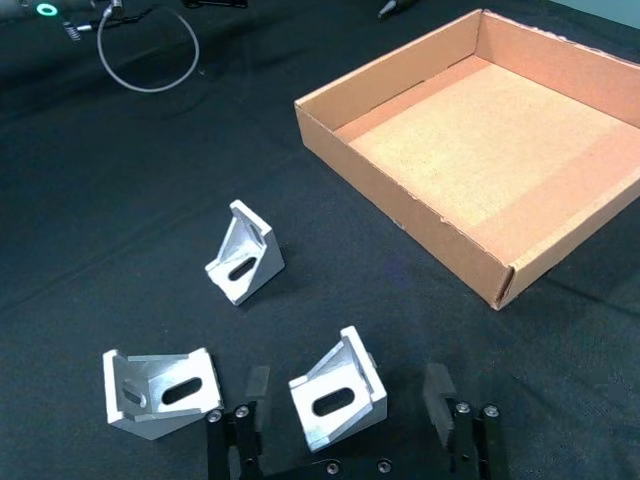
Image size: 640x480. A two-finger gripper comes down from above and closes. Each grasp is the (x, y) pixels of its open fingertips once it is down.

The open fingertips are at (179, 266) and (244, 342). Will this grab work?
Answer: No

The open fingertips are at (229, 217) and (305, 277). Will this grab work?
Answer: Yes

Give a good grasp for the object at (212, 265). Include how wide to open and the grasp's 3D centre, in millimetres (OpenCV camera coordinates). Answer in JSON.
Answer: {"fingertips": [[221, 225], [296, 282]], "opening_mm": 72, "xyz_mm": [-40, 7, 249]}

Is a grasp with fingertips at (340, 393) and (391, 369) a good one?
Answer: Yes

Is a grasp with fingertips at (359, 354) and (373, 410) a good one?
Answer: No

